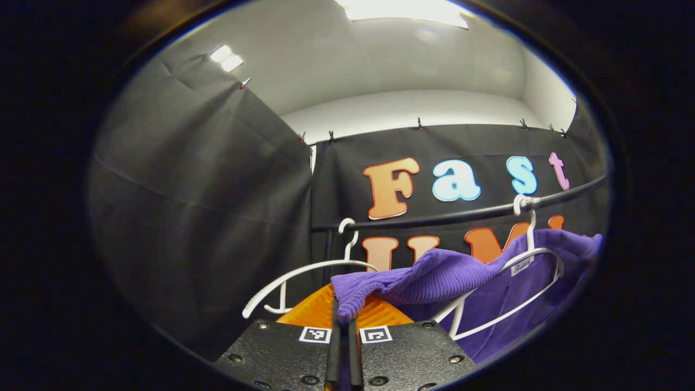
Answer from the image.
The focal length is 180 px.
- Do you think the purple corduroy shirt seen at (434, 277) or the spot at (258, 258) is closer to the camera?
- The purple corduroy shirt seen at (434, 277)
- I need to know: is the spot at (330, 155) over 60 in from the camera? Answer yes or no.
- No
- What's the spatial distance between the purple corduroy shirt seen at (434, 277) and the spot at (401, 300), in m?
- 0.031 m
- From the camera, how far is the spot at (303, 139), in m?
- 1.051 m
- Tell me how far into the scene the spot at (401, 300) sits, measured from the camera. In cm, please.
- 10.3 cm
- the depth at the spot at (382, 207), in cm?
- 80.1 cm
